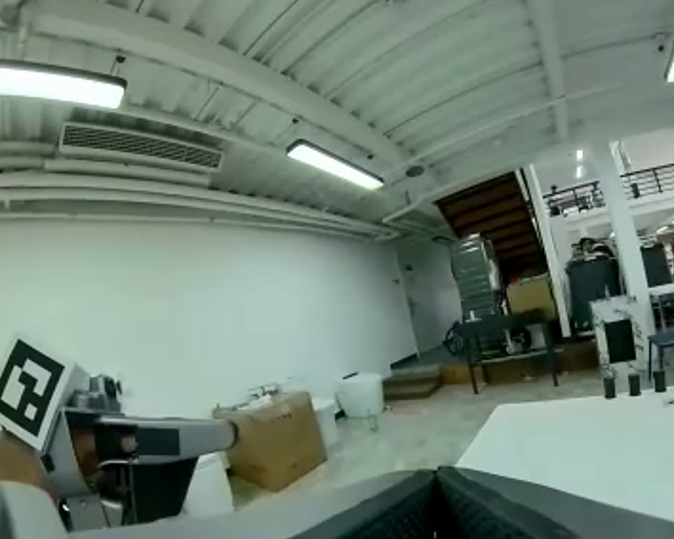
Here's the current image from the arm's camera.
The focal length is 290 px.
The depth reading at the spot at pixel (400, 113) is 9 feet.
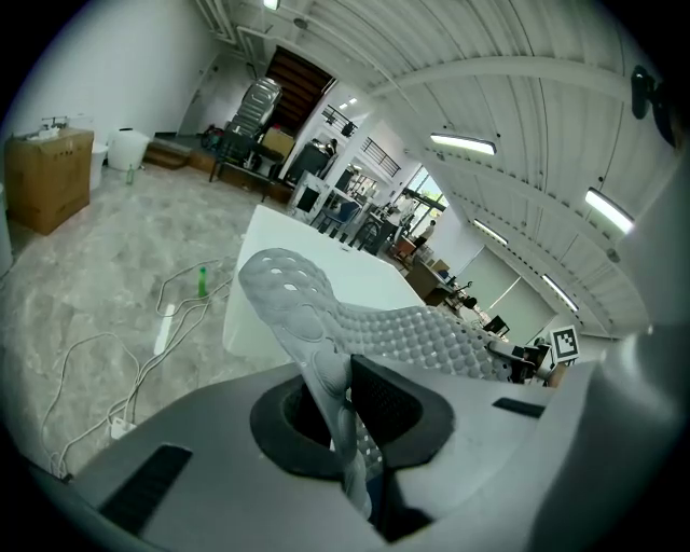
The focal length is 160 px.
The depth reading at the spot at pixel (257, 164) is 8 feet.
